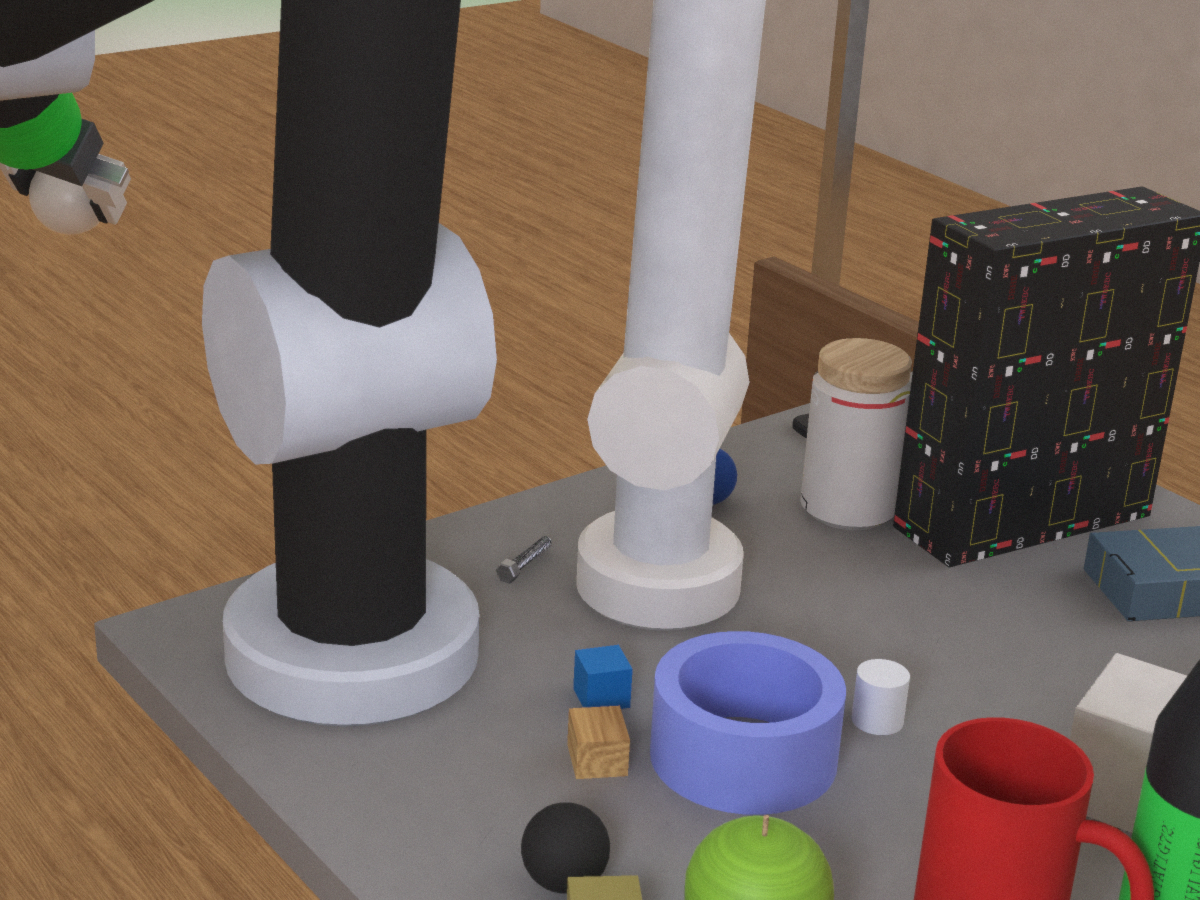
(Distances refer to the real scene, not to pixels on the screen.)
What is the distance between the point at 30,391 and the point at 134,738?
1157 mm

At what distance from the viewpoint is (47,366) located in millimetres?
3592

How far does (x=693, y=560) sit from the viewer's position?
1138 mm

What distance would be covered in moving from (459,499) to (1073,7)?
6.937 feet

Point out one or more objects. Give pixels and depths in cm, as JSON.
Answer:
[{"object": "ball", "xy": [564, 845], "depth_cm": 88.9}, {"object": "bolt", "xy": [515, 565], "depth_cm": 117.1}]

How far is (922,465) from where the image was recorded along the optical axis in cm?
121.9

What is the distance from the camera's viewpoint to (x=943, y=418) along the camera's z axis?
3.908ft

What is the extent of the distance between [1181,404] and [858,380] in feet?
8.663

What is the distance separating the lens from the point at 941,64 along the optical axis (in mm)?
4792

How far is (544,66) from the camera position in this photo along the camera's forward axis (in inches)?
223.95

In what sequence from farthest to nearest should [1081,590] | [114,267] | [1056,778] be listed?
[114,267]
[1081,590]
[1056,778]

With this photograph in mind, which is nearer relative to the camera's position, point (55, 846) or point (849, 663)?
point (849, 663)

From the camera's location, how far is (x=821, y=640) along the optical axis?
112.9cm

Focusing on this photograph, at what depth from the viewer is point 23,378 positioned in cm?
353.9

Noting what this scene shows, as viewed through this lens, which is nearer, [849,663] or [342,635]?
[342,635]

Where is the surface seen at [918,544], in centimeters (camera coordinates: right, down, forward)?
(20.8, 6.2, 123.9)

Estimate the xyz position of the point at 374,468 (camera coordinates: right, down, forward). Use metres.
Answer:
(-0.118, 0.010, 0.993)

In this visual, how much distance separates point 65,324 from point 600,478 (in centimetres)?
270.3
